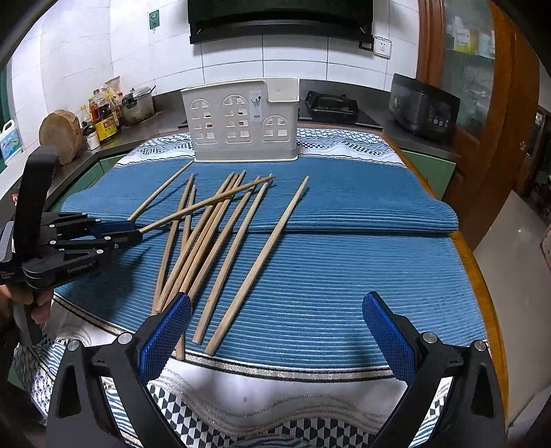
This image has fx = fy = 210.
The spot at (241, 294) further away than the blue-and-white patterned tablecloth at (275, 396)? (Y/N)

Y

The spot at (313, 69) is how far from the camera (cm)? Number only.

82.6

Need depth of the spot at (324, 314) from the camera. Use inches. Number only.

6.7

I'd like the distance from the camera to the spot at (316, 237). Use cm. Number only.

23.3

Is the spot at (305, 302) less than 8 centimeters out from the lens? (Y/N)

N

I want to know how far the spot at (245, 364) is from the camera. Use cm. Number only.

14.2

